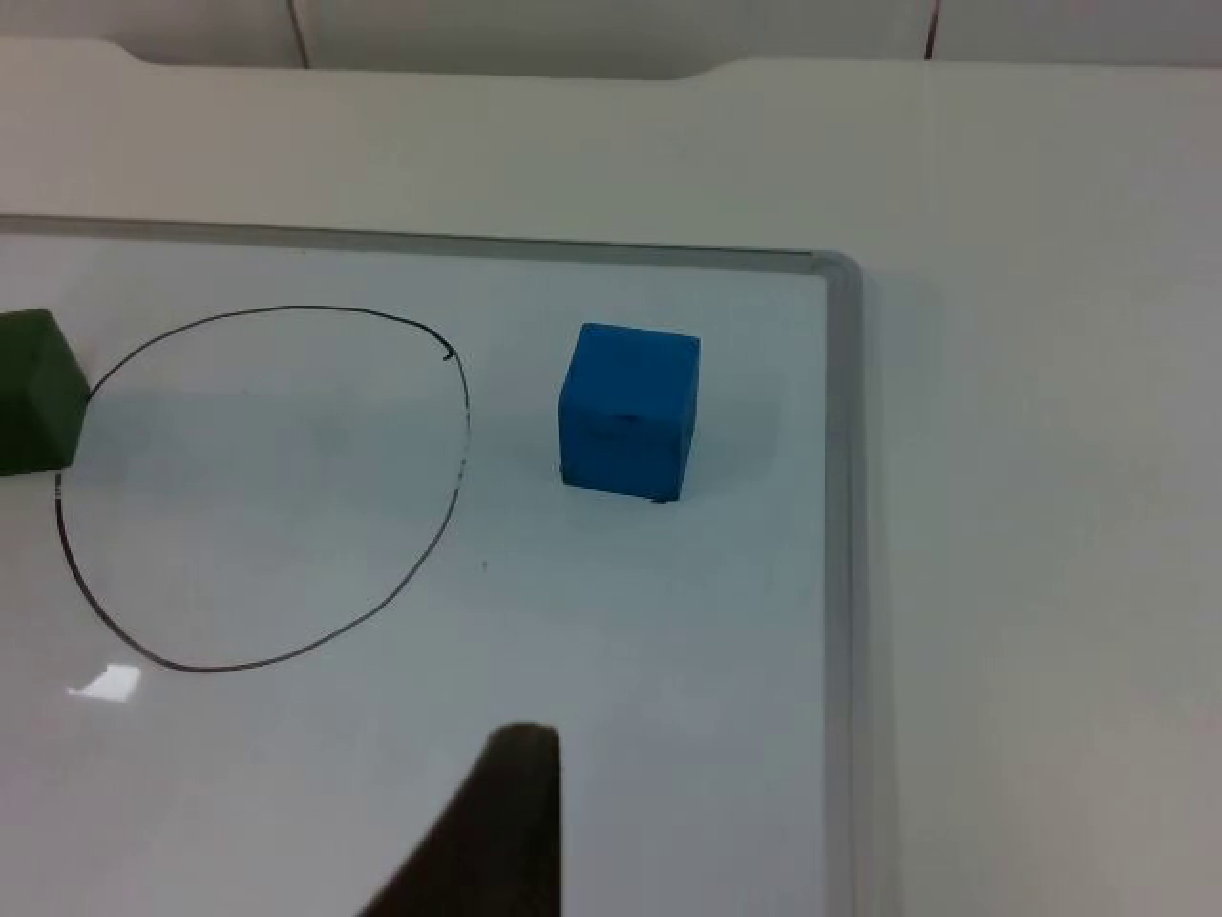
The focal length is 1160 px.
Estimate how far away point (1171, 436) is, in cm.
50.4
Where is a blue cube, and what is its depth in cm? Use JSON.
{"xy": [634, 381], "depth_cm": 45.6}
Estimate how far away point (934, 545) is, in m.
0.47
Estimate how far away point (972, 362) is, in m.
0.54
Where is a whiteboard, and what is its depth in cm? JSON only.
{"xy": [270, 467], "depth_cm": 50.0}
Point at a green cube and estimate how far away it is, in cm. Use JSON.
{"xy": [44, 390], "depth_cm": 48.4}
